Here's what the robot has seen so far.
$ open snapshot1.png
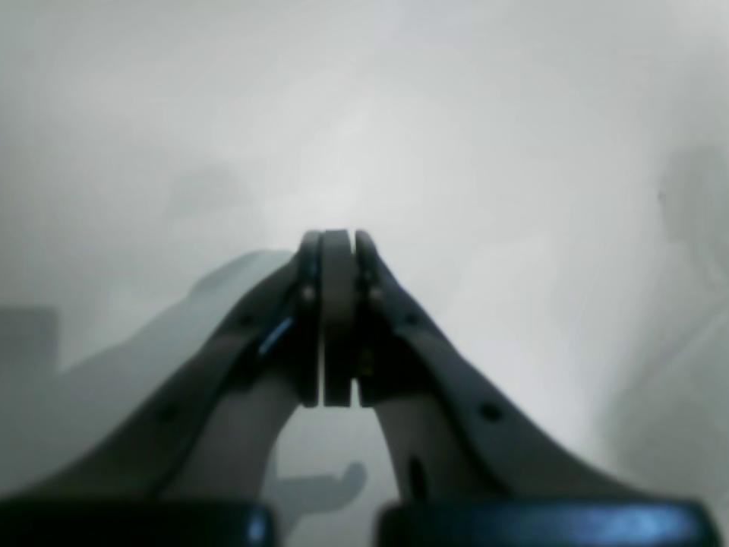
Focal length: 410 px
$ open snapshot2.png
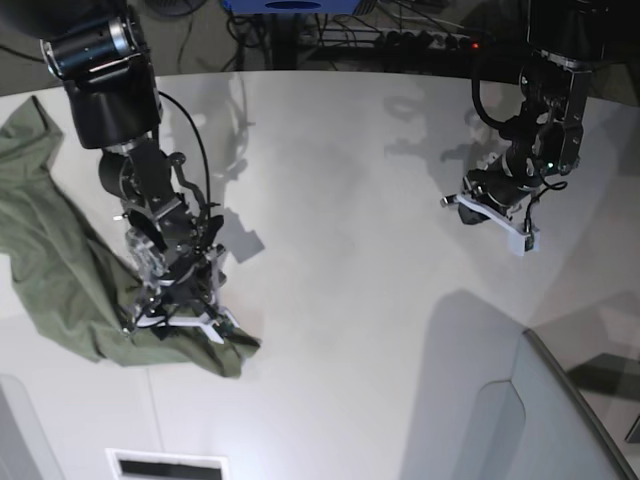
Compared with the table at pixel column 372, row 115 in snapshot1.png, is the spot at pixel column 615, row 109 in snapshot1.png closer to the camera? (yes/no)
No

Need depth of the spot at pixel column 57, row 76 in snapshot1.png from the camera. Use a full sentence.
The distance from the camera to the spot at pixel column 57, row 76 in snapshot1.png comes out to 4.5 inches.

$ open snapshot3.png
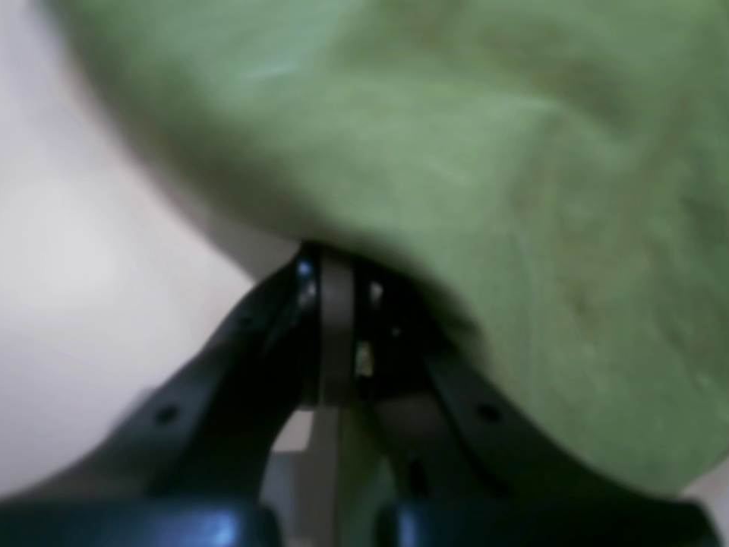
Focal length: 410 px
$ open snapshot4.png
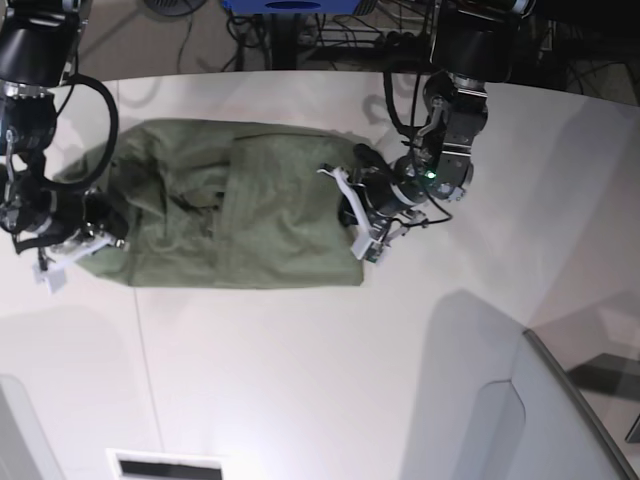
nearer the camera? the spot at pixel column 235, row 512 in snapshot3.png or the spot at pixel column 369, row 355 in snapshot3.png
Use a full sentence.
Looking at the spot at pixel column 235, row 512 in snapshot3.png and the spot at pixel column 369, row 355 in snapshot3.png, the camera sits closer to the spot at pixel column 235, row 512 in snapshot3.png.

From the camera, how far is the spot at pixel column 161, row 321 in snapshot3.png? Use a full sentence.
The distance from the camera to the spot at pixel column 161, row 321 in snapshot3.png is 4.2 inches.

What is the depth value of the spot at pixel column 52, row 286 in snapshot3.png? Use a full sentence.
Seen from the camera, the spot at pixel column 52, row 286 in snapshot3.png lies at a depth of 3.9 inches.

